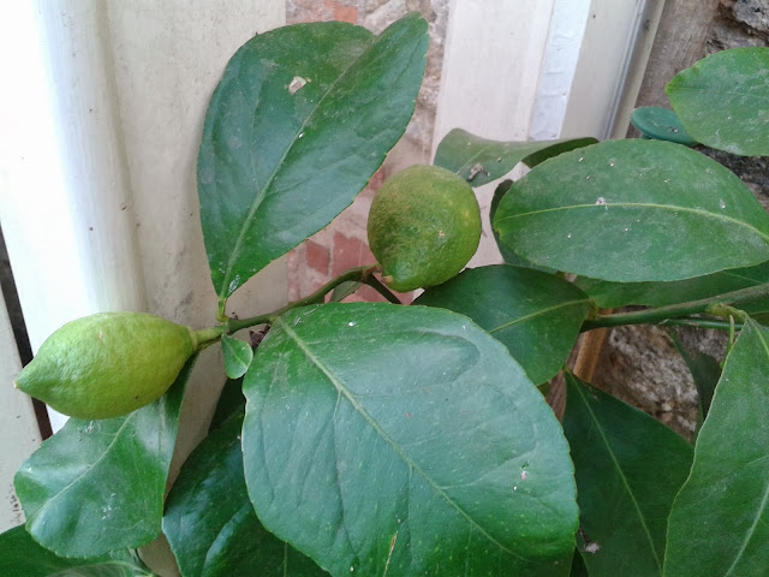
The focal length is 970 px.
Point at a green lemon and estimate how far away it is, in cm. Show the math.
Pixel: (107, 363)
Edge pixels: (16, 385), (196, 341)
Span in the image = sqrt((196 - 16)^2 + (385 - 341)^2) = 185 px
Real span: about 7.3 cm
Depth = focal length * real span / span in the image = 970 * 7.3 / 185 = 38.3 cm
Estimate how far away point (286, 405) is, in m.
0.384
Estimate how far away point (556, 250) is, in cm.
45.1
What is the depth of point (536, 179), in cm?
47.2
